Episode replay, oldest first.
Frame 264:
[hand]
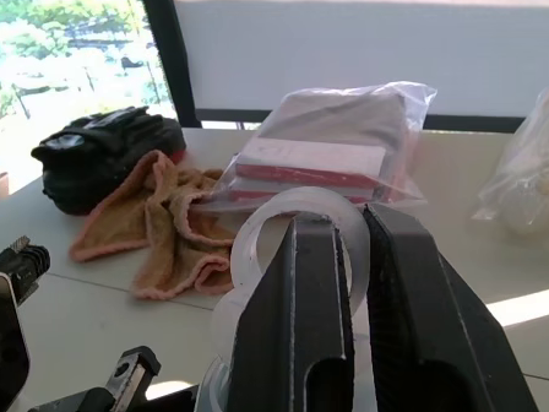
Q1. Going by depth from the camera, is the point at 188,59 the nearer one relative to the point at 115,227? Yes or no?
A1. no

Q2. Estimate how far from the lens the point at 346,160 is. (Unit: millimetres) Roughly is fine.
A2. 540 mm

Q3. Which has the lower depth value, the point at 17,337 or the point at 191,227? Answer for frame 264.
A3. the point at 17,337

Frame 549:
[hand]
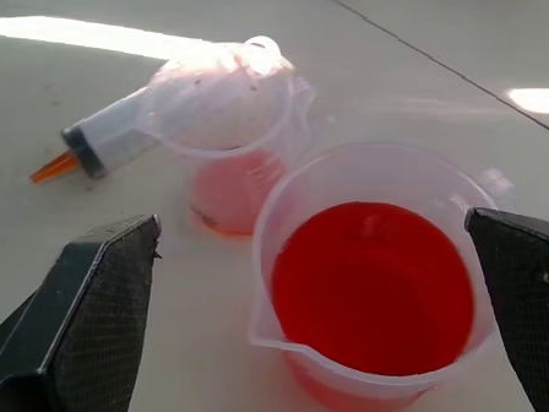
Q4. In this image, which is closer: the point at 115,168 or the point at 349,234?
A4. the point at 349,234

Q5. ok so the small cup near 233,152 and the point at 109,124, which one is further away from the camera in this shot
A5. the point at 109,124

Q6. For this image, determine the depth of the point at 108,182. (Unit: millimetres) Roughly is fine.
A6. 329 mm

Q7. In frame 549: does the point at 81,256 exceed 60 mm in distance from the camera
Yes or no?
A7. yes

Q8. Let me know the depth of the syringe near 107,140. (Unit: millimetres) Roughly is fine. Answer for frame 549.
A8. 311 mm

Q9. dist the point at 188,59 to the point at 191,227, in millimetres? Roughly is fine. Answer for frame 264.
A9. 722 mm

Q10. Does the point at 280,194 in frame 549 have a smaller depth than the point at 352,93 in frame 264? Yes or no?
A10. yes

